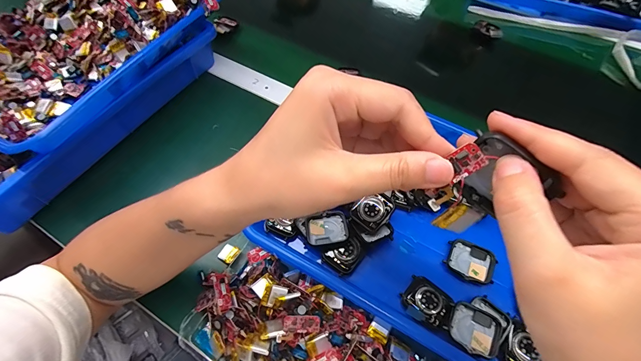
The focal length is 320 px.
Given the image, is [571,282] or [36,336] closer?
[571,282]

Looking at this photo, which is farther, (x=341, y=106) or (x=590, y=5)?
(x=590, y=5)

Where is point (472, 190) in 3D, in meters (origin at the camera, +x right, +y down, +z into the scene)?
(0.081, 0.005, 0.169)

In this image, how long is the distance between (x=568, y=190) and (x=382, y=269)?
200mm

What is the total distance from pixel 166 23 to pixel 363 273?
378 millimetres

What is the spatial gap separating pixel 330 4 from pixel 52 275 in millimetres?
1581

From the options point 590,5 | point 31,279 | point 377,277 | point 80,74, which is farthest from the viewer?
point 590,5

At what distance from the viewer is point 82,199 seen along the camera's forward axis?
425 millimetres

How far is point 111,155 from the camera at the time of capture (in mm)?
424

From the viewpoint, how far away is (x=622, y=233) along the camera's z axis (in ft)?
0.40

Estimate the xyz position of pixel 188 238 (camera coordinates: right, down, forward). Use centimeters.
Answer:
(-8.3, 3.6, 20.0)

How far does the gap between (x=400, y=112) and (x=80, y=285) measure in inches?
10.59

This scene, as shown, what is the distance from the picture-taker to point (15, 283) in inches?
9.19

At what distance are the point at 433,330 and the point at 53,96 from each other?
48.8cm

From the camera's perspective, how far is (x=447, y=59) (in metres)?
1.01

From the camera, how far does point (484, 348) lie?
0.27m

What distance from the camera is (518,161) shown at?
5.70 inches

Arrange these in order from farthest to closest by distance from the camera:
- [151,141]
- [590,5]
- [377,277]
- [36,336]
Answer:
[590,5] → [151,141] → [377,277] → [36,336]

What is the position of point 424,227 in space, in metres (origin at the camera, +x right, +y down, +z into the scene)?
(0.112, 0.051, 0.342)

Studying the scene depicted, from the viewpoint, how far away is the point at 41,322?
8.54 inches

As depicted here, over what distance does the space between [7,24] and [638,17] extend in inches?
38.20

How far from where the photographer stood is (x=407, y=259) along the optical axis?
12.76 inches

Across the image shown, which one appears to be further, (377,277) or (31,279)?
(377,277)
